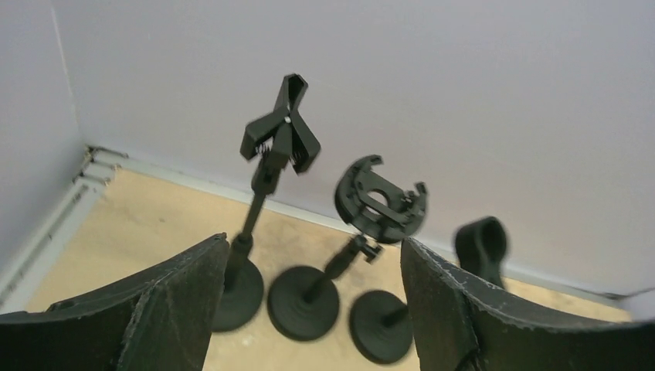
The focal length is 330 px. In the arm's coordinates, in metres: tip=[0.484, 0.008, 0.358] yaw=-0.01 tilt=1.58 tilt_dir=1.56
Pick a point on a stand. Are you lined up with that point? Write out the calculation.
Stand: at (378, 321)
Where the gripper would land, going straight down: below the picture
Error right in the picture ≈ 0.214 m
Error up in the picture ≈ 0.105 m
Picture right, in the arm's axes = (cos(yaw), sin(yaw)) = (cos(-0.01), sin(-0.01)) = (1.000, -0.010)
Picture up, in the arm's axes = (-sin(yaw), cos(yaw)) = (0.010, 1.000)
Move = error right · picture right + error up · picture up = 0.214 · (1.000, -0.010) + 0.105 · (0.010, 1.000) = (0.215, 0.103) m
New position = tip + move = (0.484, 0.008) + (0.215, 0.103) = (0.699, 0.111) m
Length of the move = √(0.215² + 0.103²) = 0.238 m
Lined up (within 0.02 m)? 0.238 ≥ 0.02, so no
